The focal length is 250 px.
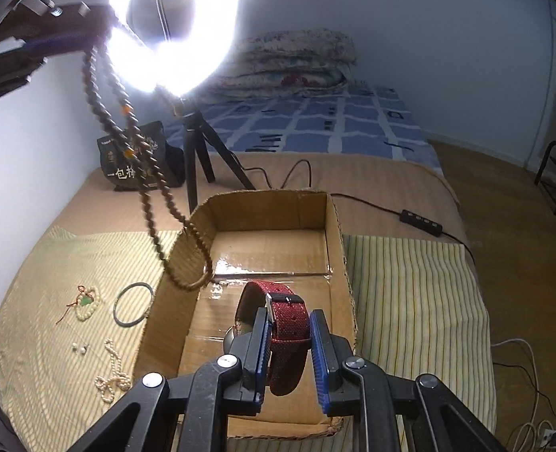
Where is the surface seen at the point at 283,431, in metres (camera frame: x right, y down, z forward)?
(0.002, 0.146, 0.131)

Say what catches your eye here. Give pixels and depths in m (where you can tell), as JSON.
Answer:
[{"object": "tripod", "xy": [193, 148], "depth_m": 0.348}, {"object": "pearl strand", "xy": [113, 375]}, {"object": "red fabric-strap watch", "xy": [286, 332], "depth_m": 0.097}, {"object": "green charm", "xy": [87, 302], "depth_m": 0.289}, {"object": "striped yellow cloth", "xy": [45, 292]}, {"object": "beads", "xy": [157, 204], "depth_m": 0.452}]

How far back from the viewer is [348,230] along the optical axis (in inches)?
13.22

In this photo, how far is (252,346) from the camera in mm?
83

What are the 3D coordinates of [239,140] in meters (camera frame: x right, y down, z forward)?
(-0.109, -0.242, 0.659)

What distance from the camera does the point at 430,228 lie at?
0.31 meters

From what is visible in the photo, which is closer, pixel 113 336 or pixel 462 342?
pixel 462 342

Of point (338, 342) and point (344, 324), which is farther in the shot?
point (344, 324)

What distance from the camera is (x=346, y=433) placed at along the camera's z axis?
0.15 m

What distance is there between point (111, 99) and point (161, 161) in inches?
20.93

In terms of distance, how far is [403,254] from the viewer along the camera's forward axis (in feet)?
0.94

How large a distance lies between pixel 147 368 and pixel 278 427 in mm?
125

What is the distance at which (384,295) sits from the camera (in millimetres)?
248

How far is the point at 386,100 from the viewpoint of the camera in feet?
3.03

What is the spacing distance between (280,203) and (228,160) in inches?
5.55

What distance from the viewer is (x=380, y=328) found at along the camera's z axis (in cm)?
22.1

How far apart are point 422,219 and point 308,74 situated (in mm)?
866

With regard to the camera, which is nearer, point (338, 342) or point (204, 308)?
point (338, 342)
